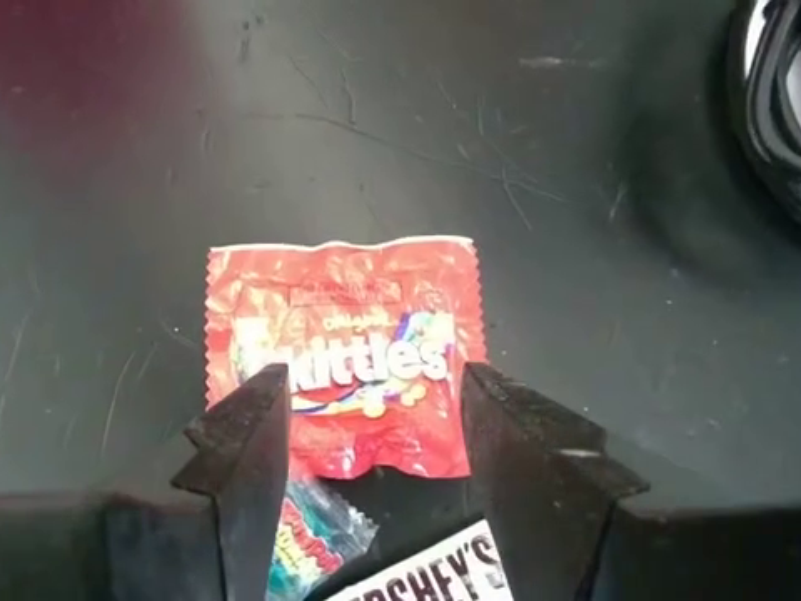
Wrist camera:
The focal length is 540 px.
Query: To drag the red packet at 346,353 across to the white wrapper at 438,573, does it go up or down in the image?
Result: Down.
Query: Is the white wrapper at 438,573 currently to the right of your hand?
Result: Yes.
